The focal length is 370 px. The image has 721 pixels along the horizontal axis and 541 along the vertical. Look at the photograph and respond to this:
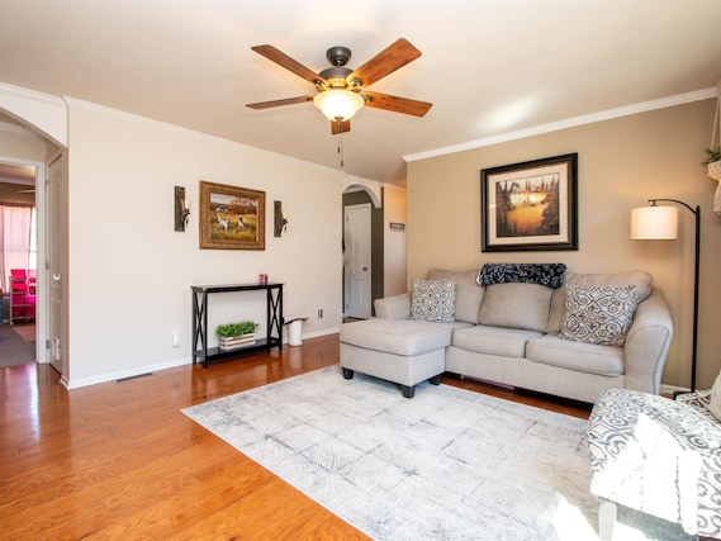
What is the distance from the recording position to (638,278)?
10.1 ft

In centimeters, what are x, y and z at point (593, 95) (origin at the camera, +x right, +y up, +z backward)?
(193, 145, -309)

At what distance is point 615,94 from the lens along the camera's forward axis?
3064mm

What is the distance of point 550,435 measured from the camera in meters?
2.39

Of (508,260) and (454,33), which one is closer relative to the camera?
(454,33)

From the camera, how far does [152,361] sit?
3663 mm

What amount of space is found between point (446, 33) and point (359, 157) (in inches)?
108

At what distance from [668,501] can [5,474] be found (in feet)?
10.0

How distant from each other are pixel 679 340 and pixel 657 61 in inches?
86.3

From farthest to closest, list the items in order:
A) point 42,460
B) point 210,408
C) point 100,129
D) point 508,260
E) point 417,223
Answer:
1. point 417,223
2. point 508,260
3. point 100,129
4. point 210,408
5. point 42,460

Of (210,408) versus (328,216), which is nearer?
(210,408)

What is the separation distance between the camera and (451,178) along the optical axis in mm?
4484

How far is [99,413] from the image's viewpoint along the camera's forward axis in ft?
8.73

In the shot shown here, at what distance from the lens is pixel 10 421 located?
254 cm

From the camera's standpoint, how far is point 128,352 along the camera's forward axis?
3.49 meters

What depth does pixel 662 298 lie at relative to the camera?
2934 millimetres

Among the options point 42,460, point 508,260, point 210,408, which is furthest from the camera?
point 508,260

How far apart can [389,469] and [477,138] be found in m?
3.56

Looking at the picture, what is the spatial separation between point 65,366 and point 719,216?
5.68 meters

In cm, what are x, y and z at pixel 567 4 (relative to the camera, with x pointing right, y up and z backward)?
(110, 142, -198)

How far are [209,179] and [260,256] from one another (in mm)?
1089

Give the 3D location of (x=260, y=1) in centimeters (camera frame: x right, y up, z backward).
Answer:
(-53, 142, -193)

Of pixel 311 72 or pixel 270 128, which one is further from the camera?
pixel 270 128
